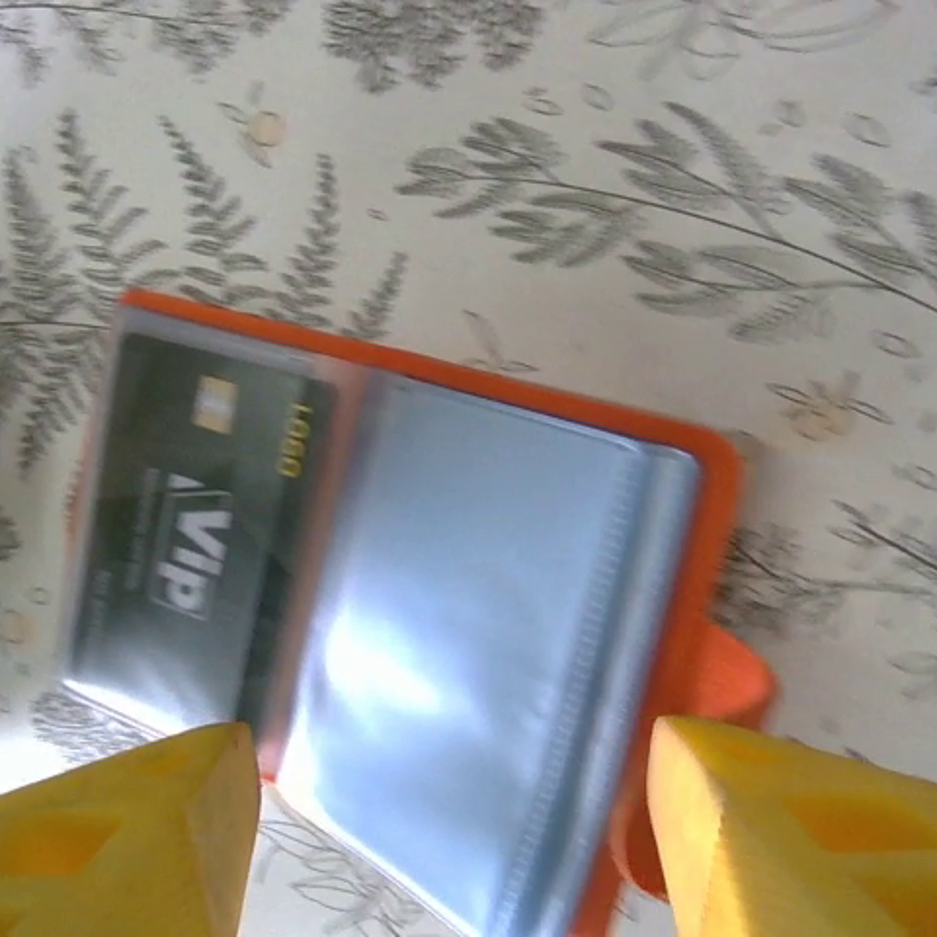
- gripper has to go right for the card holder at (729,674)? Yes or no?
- Yes.
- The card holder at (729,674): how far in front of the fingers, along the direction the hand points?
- Around 3.7cm forward.
